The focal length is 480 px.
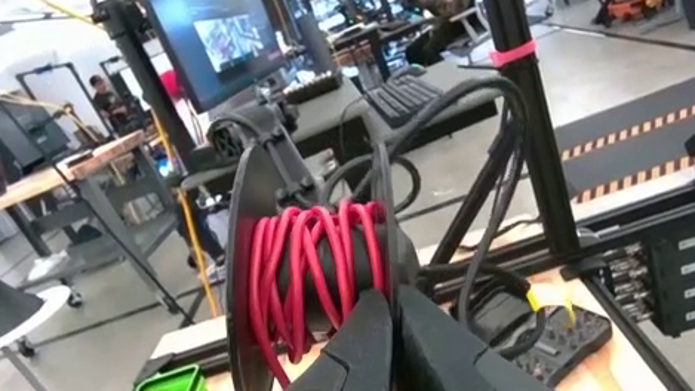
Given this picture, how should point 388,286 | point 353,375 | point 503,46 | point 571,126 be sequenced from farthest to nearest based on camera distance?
point 571,126 → point 503,46 → point 388,286 → point 353,375

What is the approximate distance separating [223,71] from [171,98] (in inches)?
5.41

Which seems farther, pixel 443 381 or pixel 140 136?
pixel 140 136

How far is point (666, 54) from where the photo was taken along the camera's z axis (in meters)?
3.567

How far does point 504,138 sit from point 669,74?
3284mm

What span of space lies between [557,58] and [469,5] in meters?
1.064

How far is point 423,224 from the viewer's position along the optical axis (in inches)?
107.14

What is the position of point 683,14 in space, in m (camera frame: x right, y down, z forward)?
(2.896, -1.559, 4.178)

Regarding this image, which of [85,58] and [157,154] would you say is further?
[85,58]

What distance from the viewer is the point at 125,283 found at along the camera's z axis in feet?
12.659

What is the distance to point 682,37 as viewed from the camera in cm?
373.9

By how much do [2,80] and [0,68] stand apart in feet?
0.492

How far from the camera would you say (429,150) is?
378.1 cm

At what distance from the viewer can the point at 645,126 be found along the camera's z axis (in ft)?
8.714

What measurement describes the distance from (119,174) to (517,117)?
348.9cm

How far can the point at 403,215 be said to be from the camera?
2918mm

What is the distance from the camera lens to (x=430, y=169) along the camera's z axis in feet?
11.139

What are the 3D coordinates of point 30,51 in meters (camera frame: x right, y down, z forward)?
(-3.077, -1.395, 4.726)

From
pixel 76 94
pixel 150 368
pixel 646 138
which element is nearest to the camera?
pixel 150 368

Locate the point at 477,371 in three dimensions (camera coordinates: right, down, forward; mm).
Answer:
(18, 25, 65)

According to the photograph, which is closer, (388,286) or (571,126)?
(388,286)

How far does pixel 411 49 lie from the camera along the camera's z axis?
4054 mm

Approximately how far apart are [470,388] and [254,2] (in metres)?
1.545
